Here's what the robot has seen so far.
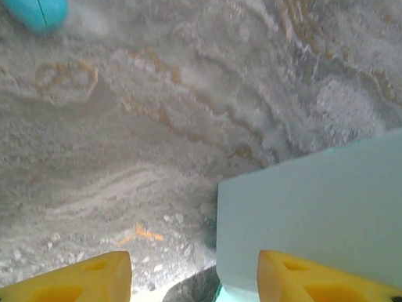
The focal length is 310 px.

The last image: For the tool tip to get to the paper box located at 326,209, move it 1.5 inches right, 0.8 inches up and 0.1 inches forward.
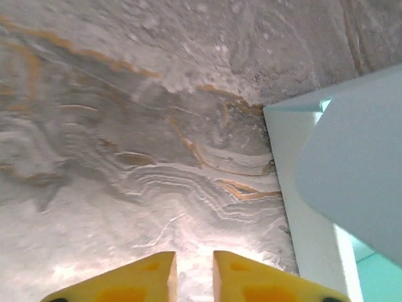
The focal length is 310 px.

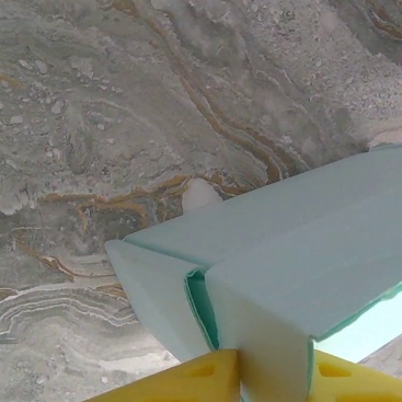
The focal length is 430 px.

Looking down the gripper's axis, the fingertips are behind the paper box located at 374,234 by 1.0 inches.
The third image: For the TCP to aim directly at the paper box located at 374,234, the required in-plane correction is 1.1 inches right and 0.8 inches up.
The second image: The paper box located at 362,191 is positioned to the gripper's right.
